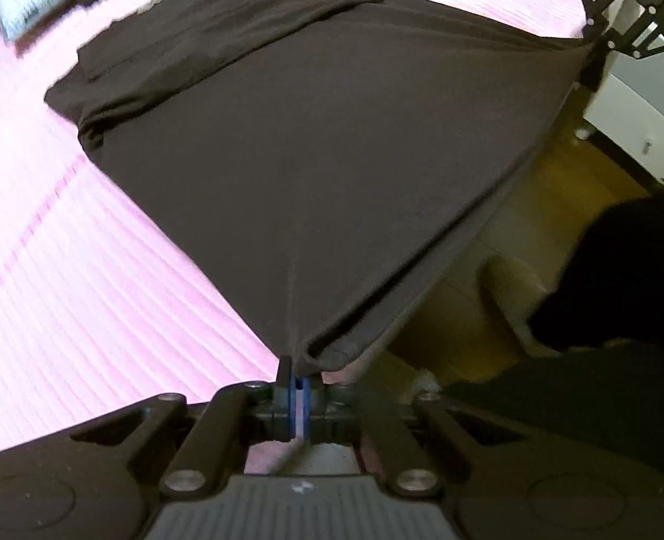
Which is farther from the spot the photo was taken from, the spot at pixel (566, 210) or the spot at pixel (234, 297)? spot at pixel (566, 210)
Which one is deeper in the image, the spot at pixel (608, 170) or the spot at pixel (72, 457)? spot at pixel (608, 170)
depth check: the spot at pixel (238, 15) beyond the spot at pixel (56, 331)? Yes.
what is distance between the spot at pixel (56, 331) and the spot at pixel (238, 15)
In millimetres, please. Digits only. 409
In this image, is the spot at pixel (327, 481) over 36 mm away from the camera? Yes.
